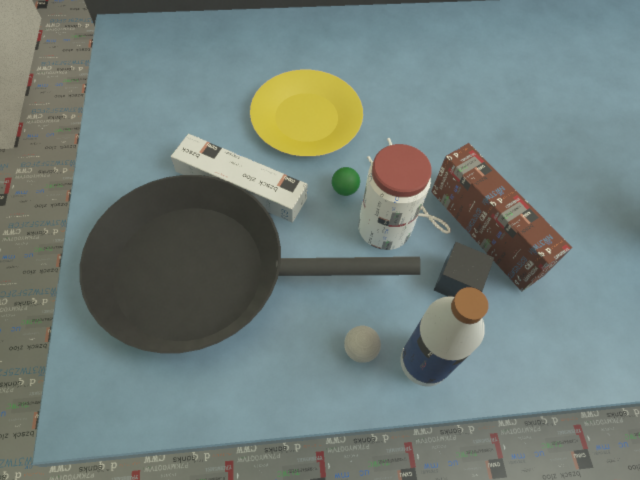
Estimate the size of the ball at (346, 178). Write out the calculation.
Actual size ≈ 3.8 cm
Opposite edges: (346, 167), (346, 195)
Size in pixels = 195 - 167 = 28 px
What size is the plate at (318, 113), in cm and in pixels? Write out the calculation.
Actual size ≈ 16.8 cm
Opposite edges: (250, 113), (362, 113)
Size in pixels = 362 - 250 = 112 px
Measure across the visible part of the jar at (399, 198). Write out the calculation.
Actual size ≈ 6.8 cm
Opposite edges: (365, 189), (422, 204)
Size in pixels = sqrt((422 - 365)^2 + (204 - 189)^2) = 59 px
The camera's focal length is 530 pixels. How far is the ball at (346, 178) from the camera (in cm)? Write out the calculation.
Depth = focal length * actual size / size in pixels = 530 * 3.8 / 28 = 71.9 cm
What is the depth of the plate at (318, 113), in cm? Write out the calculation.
Depth = focal length * actual size / size in pixels = 530 * 16.8 / 112 = 79.5 cm
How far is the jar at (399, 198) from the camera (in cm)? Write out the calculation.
Depth = focal length * actual size / size in pixels = 530 * 6.8 / 59 = 61.1 cm
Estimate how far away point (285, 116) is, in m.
0.798
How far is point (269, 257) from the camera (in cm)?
66.3
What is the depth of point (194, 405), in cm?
59.8
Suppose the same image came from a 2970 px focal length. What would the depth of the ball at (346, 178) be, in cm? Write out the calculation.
Depth = focal length * actual size / size in pixels = 2970 * 3.8 / 28 = 403.1 cm
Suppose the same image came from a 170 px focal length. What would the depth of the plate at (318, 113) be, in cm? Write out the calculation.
Depth = focal length * actual size / size in pixels = 170 * 16.8 / 112 = 25.5 cm
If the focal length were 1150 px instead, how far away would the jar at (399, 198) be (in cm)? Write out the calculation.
Depth = focal length * actual size / size in pixels = 1150 * 6.8 / 59 = 132.5 cm
